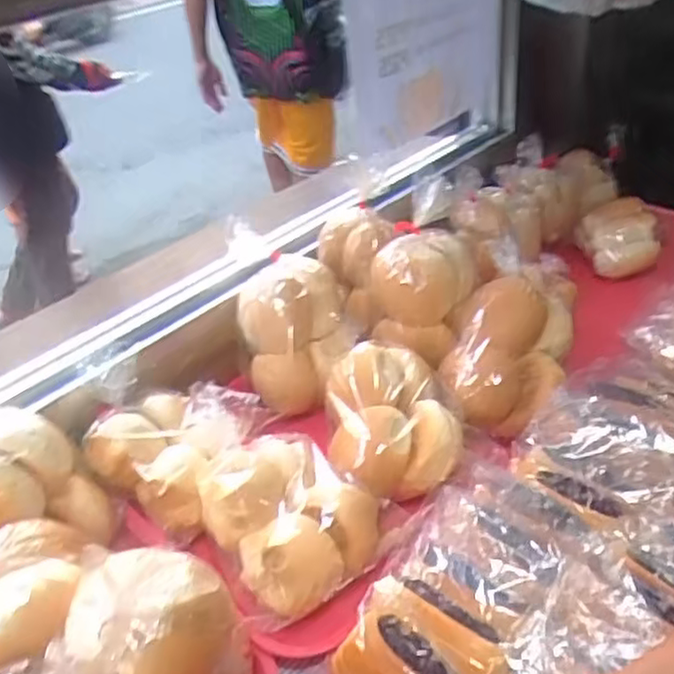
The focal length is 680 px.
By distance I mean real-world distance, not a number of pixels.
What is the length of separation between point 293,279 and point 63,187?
1.293 metres

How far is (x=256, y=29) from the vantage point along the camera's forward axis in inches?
62.74

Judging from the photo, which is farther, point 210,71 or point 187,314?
point 210,71

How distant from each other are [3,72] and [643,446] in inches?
53.63

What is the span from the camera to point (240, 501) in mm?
520

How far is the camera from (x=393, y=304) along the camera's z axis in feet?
2.250

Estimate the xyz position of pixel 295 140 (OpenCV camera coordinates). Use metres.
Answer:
(-0.115, -0.550, 1.914)

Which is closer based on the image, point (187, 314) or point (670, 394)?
point (670, 394)

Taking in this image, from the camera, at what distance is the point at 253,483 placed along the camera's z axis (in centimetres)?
51.5

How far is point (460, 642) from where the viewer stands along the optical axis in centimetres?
45.3

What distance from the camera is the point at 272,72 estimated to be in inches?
66.88

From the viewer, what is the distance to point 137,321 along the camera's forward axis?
72.2 centimetres

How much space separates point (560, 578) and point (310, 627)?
0.596ft

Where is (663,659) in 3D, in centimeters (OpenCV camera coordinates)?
(15.3, 15.0, 31.9)

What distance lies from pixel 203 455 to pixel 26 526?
16.7 cm

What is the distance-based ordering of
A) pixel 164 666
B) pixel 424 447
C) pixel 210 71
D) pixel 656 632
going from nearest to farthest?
pixel 164 666, pixel 656 632, pixel 424 447, pixel 210 71

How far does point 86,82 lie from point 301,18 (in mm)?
583

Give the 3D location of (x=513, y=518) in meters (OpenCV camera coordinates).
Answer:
(0.131, 0.135, 0.507)

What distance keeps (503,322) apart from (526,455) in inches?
5.09

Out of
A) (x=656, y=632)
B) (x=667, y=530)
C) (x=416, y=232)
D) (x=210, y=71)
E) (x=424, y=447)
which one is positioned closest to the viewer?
(x=656, y=632)

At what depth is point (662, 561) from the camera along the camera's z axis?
476mm

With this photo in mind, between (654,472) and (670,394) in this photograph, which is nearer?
(654,472)

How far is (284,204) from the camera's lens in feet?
3.503
